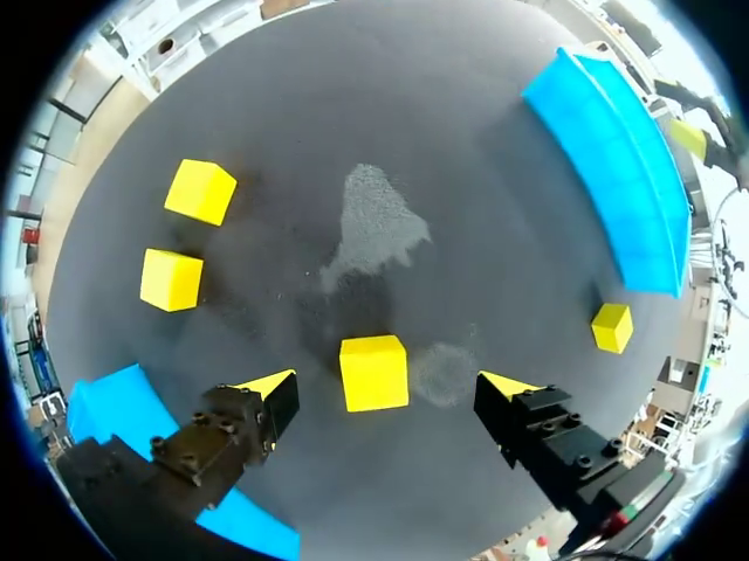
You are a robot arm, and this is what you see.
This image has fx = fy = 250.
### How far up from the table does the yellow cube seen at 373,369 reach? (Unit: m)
0.031 m

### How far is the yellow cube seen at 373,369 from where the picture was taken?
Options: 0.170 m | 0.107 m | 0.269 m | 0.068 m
0.107 m

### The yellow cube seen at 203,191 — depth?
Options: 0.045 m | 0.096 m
0.096 m

